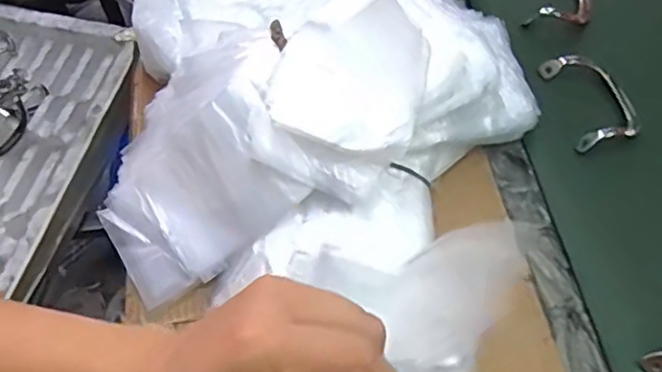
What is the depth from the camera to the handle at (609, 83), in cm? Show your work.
Edges: (568, 55), (610, 139)
Real size across the line of sight ≈ 8.7 cm
Size in pixels = √((610 - 568)² + (139 - 55)²) = 94 px
Focal length ≈ 630 px
Depth = focal length × real size / size in pixels = 630 × 8.7 / 94 = 58.3 cm
